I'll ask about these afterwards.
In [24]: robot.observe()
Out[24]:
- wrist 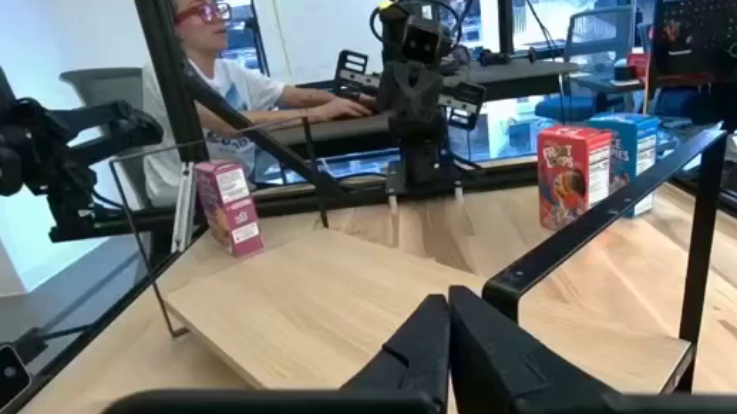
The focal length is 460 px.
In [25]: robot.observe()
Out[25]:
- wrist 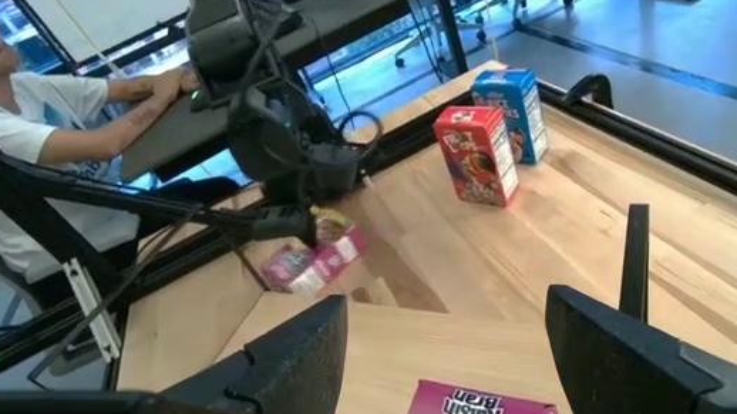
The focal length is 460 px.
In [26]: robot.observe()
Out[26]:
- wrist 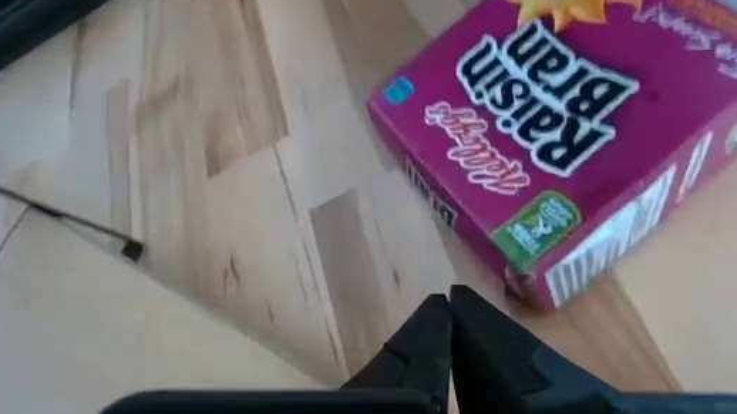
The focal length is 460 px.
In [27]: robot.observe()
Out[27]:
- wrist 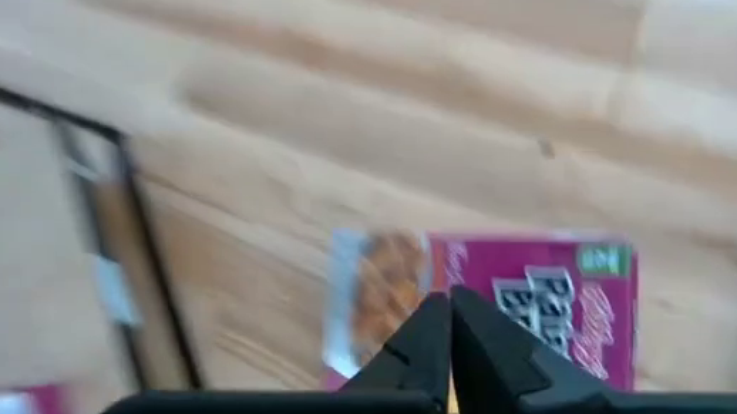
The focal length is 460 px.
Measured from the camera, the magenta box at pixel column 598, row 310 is 19 centimetres away.
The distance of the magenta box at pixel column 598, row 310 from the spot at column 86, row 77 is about 33 centimetres.
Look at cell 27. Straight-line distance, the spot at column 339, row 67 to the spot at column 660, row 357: 22 centimetres.
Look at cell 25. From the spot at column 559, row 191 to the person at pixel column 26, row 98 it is 129 centimetres.
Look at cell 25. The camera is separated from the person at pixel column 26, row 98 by 121 centimetres.
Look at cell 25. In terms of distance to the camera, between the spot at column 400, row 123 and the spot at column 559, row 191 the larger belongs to the spot at column 400, row 123.
